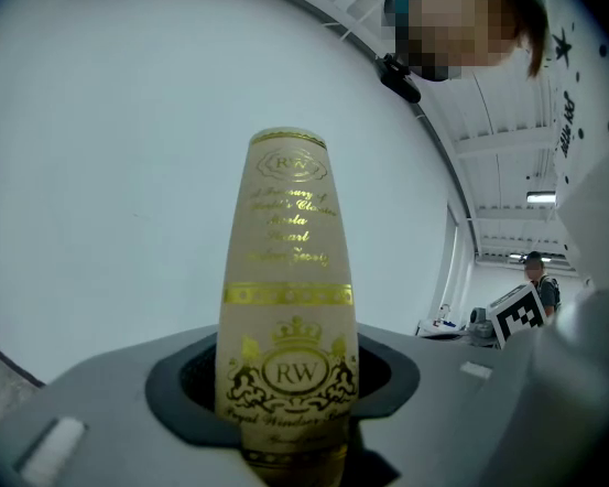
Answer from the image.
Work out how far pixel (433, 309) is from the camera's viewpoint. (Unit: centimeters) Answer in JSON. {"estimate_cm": 154.7}
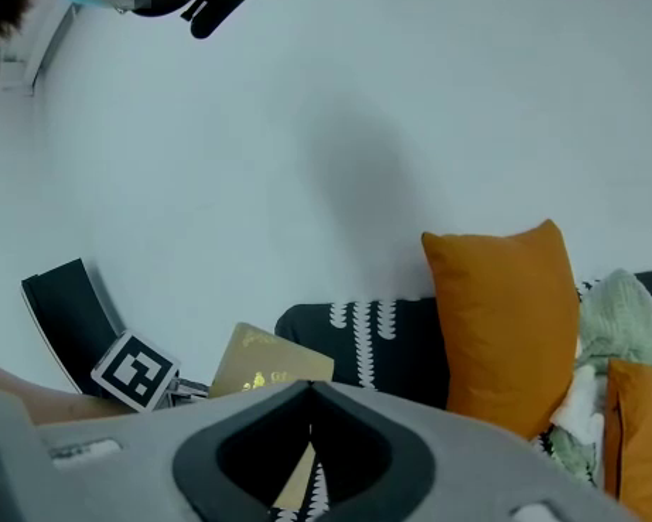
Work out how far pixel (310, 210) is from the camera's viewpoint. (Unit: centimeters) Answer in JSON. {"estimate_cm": 54.0}
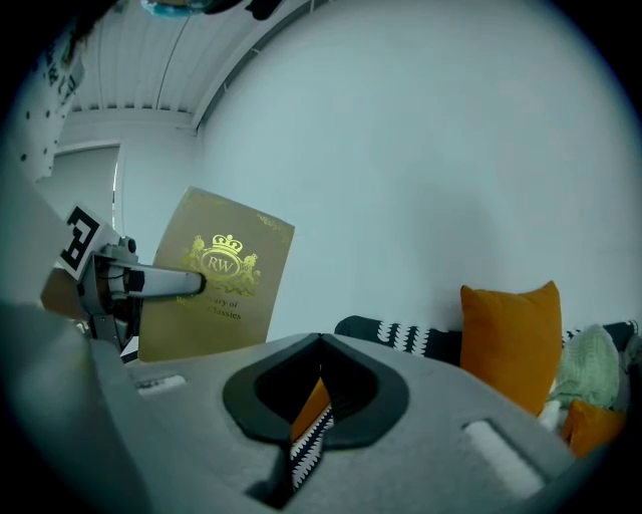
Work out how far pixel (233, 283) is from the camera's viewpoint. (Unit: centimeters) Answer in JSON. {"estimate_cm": 15.9}
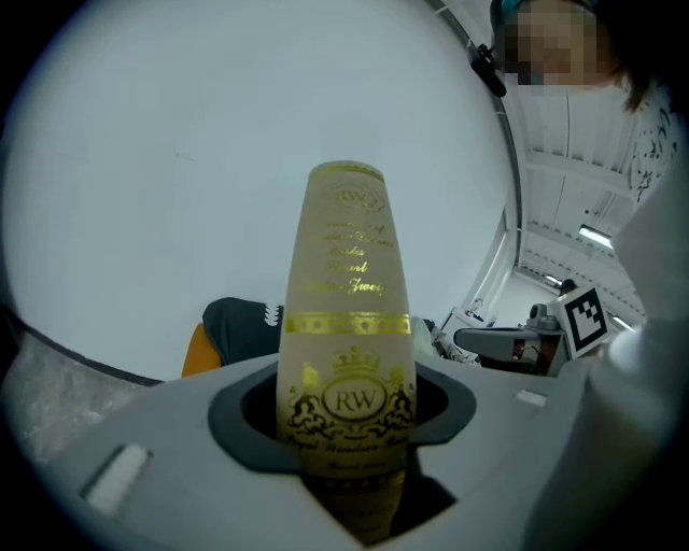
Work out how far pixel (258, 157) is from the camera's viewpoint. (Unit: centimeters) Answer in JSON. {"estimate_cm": 35.4}
